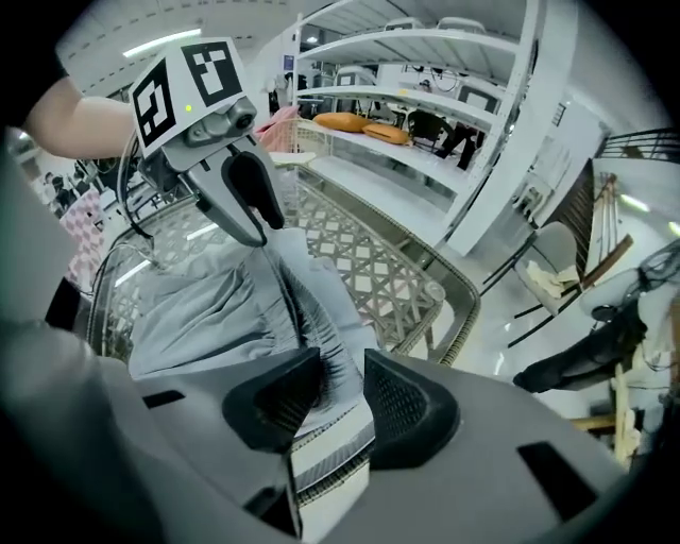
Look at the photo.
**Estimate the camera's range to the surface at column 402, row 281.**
About 0.228 meters.

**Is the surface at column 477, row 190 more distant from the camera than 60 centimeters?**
Yes.

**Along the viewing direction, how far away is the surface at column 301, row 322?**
About 0.147 meters.

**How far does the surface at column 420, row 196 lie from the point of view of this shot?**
Its depth is about 1.451 meters.

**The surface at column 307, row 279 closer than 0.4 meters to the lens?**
Yes.

